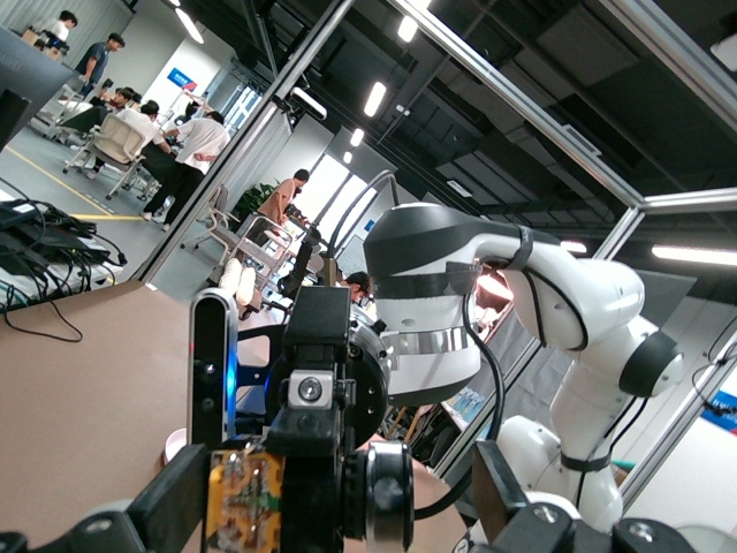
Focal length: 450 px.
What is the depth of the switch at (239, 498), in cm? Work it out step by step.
Physical size: about 2.3 cm
Edges: (207, 498), (280, 500)
Apparent size = sqrt((280 - 207)^2 + (500 - 498)^2) = 73 px
Distance = focal length * physical size / apparent size = 450 * 2.3 / 73 = 14.2 cm
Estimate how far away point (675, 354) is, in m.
0.579
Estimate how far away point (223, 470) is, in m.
0.141
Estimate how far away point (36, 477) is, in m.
0.567
